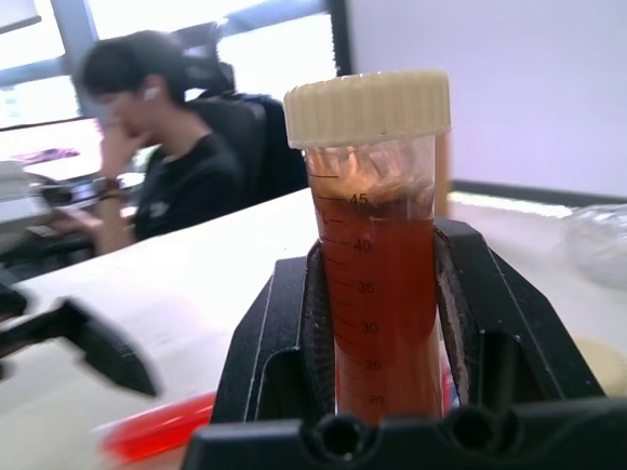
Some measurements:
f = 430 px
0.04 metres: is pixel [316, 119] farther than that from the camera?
yep
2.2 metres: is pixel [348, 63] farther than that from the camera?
nope
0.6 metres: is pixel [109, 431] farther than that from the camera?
nope
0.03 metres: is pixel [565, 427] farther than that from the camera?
yep
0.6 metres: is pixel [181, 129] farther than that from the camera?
yep
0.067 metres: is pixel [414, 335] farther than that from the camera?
yep
